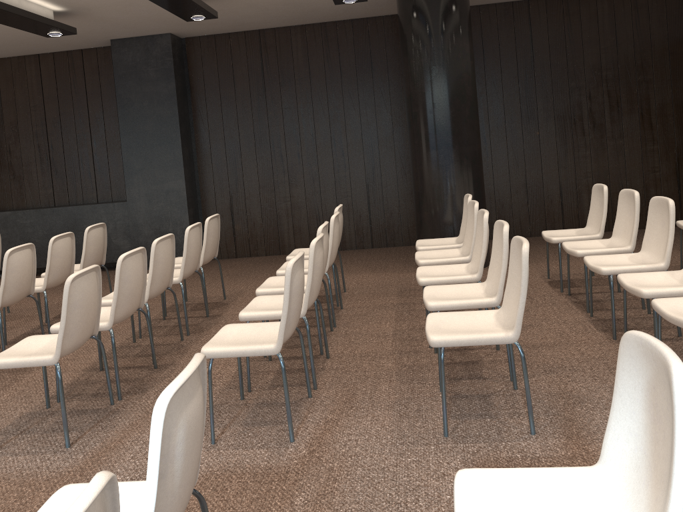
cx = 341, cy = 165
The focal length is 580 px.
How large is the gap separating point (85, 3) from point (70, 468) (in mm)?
4680

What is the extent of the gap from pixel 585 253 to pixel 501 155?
11.2ft

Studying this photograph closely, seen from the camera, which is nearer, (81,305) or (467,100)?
(81,305)

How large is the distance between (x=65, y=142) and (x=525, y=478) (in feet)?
27.0

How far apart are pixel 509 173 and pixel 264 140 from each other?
133 inches

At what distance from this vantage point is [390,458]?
270 centimetres

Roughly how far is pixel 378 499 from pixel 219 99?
6.49m

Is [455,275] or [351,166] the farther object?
[351,166]

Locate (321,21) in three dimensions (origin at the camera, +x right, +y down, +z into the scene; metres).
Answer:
(-0.27, -1.96, 7.95)

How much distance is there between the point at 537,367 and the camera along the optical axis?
3.56 metres

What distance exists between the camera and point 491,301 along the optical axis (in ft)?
11.3

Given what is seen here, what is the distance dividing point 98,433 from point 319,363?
4.61ft

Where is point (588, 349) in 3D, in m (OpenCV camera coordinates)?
(1.60, 1.19, 3.78)

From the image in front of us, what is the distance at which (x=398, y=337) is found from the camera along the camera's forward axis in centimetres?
433

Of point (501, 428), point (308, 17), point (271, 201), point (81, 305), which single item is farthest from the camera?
point (271, 201)

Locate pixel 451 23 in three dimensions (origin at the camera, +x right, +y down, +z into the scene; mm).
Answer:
(1151, -1491, 6131)

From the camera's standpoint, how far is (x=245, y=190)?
8.20m

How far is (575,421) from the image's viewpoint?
288 centimetres

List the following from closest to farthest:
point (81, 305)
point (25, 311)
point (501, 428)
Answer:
point (501, 428)
point (81, 305)
point (25, 311)

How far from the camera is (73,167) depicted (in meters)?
8.42

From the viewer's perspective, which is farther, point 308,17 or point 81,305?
point 308,17

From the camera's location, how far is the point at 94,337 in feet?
11.5

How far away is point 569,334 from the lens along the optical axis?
4084mm
